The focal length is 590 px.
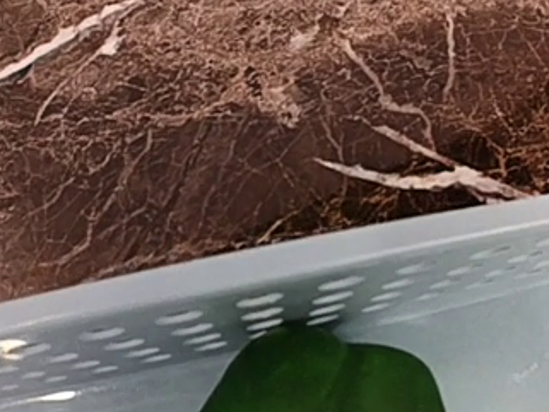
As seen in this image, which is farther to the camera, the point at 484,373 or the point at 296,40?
the point at 296,40

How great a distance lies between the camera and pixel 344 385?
0.113 m

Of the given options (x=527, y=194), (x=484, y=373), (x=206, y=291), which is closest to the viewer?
(x=206, y=291)

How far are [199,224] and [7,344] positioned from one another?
0.295 ft

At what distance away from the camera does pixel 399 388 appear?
0.114 m

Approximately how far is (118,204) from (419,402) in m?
0.112

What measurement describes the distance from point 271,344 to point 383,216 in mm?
69

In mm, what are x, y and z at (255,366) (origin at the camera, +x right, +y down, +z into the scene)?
(-4, 34, 123)

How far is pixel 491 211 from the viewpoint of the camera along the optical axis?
0.310 feet

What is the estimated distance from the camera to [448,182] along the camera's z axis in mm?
185

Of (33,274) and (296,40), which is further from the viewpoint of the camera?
(296,40)

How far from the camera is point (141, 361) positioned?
0.482 feet

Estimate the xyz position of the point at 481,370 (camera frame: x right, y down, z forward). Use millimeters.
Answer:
(62, 49, 164)

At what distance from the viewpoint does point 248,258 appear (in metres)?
0.092

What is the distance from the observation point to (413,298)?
0.493 feet

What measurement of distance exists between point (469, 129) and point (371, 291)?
9.3 centimetres

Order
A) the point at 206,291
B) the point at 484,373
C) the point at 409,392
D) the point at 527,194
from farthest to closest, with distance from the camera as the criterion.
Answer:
the point at 527,194, the point at 484,373, the point at 409,392, the point at 206,291

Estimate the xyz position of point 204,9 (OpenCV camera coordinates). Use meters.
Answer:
(-0.026, -0.070, 0.202)

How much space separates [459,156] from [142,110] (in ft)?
0.346

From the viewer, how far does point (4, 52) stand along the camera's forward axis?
0.198 m

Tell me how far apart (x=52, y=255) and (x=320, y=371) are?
10.2 cm

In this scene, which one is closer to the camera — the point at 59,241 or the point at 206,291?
the point at 206,291

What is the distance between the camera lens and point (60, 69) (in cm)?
19.6
